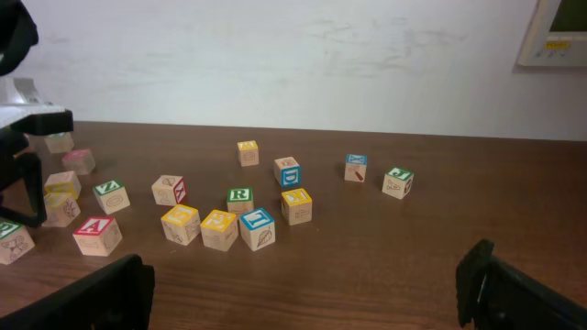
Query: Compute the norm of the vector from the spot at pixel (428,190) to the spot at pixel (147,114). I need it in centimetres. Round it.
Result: Roughly 59 centimetres.
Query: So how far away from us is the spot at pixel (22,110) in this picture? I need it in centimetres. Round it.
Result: Roughly 29 centimetres.
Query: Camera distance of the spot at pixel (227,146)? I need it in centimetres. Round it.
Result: Roughly 57 centimetres.
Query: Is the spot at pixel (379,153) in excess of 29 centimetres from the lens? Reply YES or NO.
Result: YES.
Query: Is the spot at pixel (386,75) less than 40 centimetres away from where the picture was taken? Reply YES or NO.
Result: NO.
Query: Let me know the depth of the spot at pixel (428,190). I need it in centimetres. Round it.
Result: Roughly 45 centimetres.
